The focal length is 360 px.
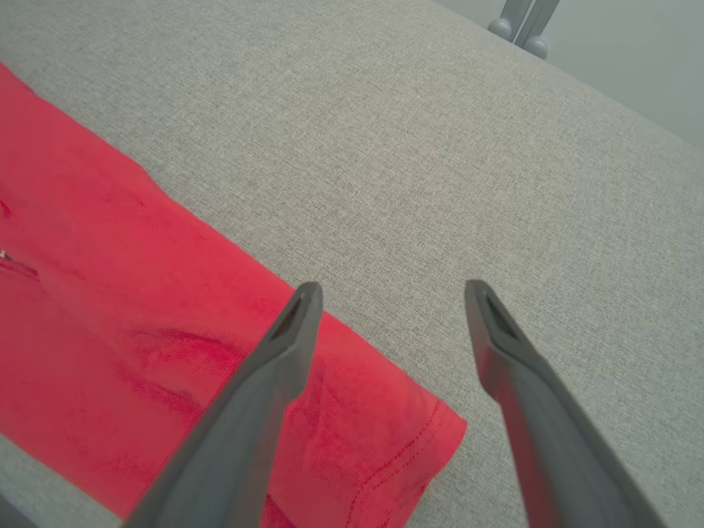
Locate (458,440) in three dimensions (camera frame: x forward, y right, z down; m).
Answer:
(0.168, 0.050, 0.084)

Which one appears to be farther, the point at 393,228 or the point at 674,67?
the point at 674,67

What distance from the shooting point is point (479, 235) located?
22.6 cm

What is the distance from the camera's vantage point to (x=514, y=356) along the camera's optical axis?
0.257 ft

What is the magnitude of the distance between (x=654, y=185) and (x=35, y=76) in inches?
18.07

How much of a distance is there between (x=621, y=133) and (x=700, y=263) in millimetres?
126

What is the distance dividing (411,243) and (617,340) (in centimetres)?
14.0

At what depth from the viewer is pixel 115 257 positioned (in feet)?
0.621

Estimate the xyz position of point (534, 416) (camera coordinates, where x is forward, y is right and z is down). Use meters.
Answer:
(0.066, 0.035, 0.029)

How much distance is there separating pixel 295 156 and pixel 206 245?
0.269ft

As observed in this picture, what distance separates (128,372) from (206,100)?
0.176m

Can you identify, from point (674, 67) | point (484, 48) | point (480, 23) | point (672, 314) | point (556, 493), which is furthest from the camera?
point (480, 23)

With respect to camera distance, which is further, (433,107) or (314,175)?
(433,107)

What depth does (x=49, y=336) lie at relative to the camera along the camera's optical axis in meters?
0.189

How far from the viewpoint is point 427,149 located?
25.0 cm

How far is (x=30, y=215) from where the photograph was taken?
0.196 metres

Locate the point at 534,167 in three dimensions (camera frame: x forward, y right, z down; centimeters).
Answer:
(25.6, 13.4, -7.1)

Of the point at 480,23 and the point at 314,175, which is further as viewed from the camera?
the point at 480,23

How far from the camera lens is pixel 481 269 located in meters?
0.217

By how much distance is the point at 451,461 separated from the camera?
0.179 meters

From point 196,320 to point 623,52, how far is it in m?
0.671

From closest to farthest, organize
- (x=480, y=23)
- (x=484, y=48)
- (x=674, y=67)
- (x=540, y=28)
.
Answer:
1. (x=484, y=48)
2. (x=674, y=67)
3. (x=540, y=28)
4. (x=480, y=23)

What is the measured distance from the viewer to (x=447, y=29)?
0.319 metres
